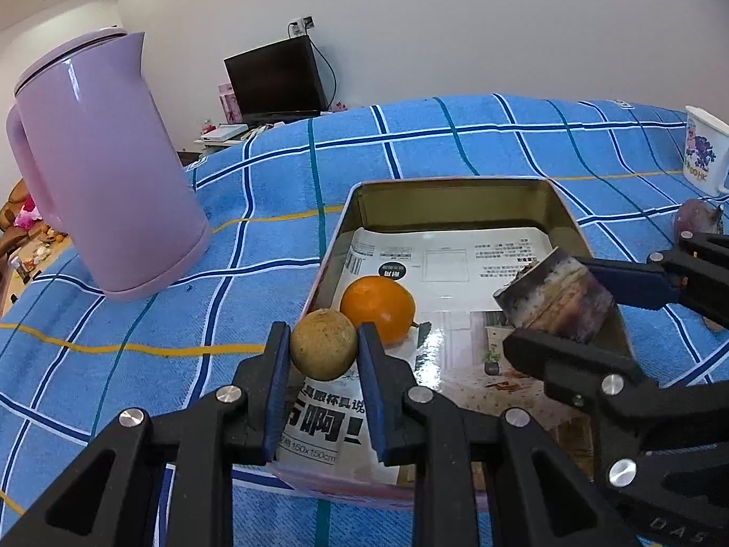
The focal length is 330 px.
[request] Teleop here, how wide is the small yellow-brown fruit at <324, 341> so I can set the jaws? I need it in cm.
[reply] 2.3 centimeters
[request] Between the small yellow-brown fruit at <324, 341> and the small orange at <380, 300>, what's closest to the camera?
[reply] the small yellow-brown fruit
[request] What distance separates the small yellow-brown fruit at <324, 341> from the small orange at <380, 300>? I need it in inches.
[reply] 2.4 inches
